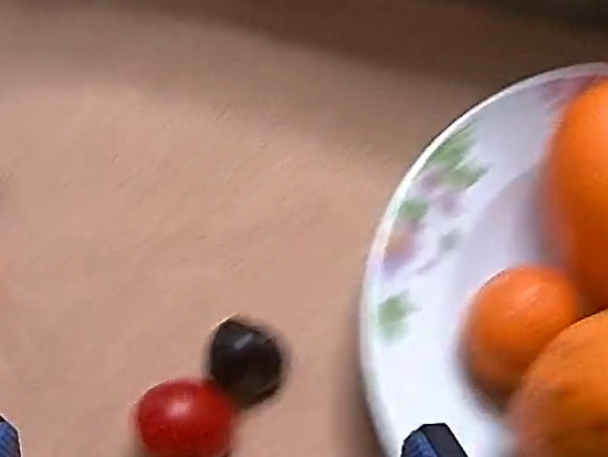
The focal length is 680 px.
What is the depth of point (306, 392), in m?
0.22
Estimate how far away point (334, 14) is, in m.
0.29
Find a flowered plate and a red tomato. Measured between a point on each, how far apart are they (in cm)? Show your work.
Flowered plate: pixel (416, 272), depth ≈ 20.3 cm
Red tomato: pixel (182, 423), depth ≈ 20.5 cm
Offset in the image plane ≈ 8.5 cm
Depth offset = 20.5 − 20.3 = 0.2 cm
Straight-line distance = √(offset in the image plane² + depth offset²) = √(8.5² + 0.2²) = 8.5 cm
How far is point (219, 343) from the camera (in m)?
0.22
